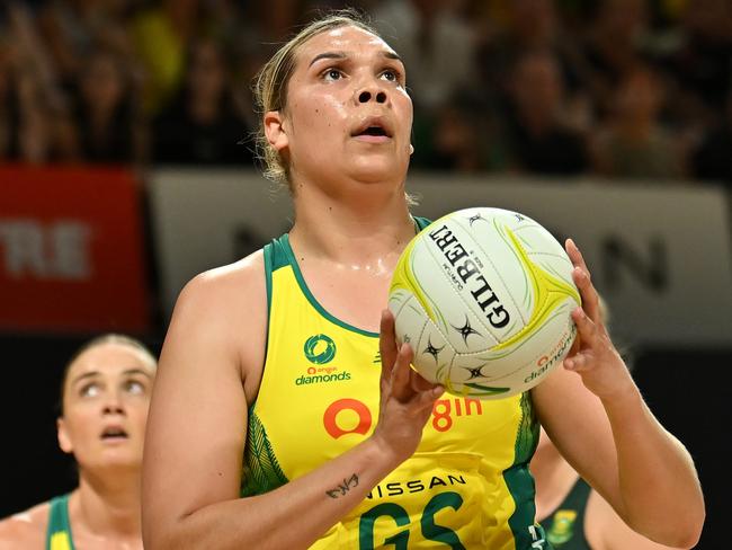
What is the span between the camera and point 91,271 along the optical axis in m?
10.8

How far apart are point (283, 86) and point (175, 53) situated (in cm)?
718

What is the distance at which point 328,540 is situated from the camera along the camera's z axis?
4.78 metres

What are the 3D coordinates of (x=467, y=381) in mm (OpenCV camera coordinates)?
(168, 176, 4246)

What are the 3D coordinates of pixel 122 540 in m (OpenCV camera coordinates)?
(-0.76, 0.83, 8.01)

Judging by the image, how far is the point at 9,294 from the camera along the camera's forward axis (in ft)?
34.6

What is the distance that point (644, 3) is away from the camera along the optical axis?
16109 mm

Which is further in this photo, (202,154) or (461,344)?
(202,154)

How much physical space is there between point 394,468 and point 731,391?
7.40 m

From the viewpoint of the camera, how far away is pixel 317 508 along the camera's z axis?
4.33m

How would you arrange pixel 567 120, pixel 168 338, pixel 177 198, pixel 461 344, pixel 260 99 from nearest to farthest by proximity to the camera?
pixel 461 344 → pixel 168 338 → pixel 260 99 → pixel 177 198 → pixel 567 120

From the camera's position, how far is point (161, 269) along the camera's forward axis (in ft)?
36.3

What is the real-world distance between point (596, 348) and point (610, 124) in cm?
1004

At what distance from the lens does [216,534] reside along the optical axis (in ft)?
14.5

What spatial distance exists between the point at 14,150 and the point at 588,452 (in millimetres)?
6445

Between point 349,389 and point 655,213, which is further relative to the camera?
point 655,213

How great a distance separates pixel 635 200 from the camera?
1249 cm

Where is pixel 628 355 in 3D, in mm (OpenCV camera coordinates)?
(1023, 313, 9992)

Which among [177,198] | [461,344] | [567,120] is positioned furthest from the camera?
[567,120]

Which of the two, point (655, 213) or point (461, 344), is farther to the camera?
point (655, 213)

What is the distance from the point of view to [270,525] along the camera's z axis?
4352mm

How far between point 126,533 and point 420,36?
646 cm

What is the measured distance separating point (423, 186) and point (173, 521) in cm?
715
